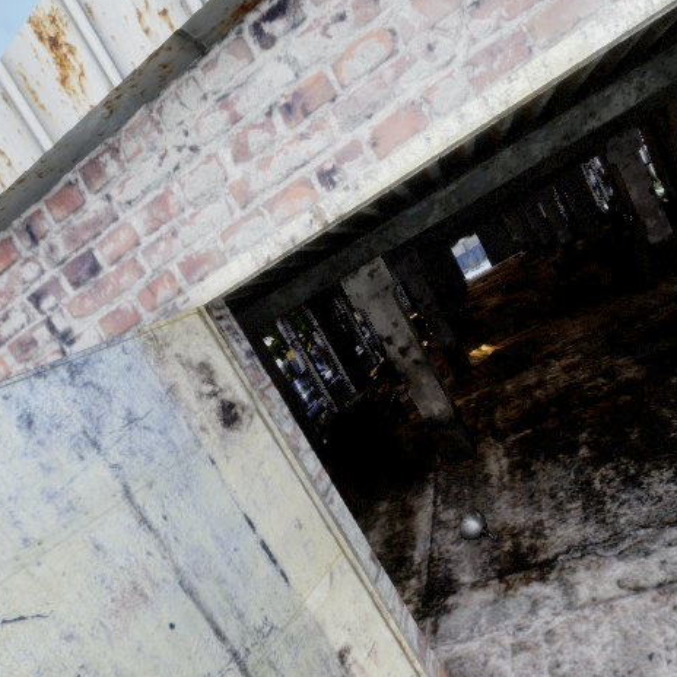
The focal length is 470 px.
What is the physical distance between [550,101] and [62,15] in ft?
23.5

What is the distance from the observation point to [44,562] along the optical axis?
177 centimetres

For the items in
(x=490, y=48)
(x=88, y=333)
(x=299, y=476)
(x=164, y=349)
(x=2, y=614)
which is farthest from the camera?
(x=88, y=333)

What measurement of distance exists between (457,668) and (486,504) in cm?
276

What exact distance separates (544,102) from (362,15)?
5096mm

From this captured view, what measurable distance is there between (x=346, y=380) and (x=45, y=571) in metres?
12.5

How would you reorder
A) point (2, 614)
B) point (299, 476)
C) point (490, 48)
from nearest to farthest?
1. point (2, 614)
2. point (490, 48)
3. point (299, 476)

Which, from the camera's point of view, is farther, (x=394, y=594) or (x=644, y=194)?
(x=644, y=194)

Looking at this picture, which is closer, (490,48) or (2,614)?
(2,614)

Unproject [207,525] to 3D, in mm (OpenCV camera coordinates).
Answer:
(-654, 951, 2277)

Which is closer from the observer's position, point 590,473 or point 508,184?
point 590,473

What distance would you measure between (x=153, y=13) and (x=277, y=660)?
3.16m

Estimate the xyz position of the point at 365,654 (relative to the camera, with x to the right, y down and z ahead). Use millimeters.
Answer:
(165, 1923, 2629)

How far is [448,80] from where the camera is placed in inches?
90.3

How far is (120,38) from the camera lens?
240 cm

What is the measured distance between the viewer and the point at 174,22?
7.60 ft

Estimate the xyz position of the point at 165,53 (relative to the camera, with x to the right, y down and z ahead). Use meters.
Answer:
(-0.81, -1.33, 2.42)

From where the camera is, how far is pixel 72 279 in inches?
119

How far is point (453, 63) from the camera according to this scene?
89.6 inches

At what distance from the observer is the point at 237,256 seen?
8.92 feet

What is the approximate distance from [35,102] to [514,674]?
5.23 m

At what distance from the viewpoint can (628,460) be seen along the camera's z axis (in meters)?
5.75

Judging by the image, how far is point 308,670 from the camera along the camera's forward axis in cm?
234
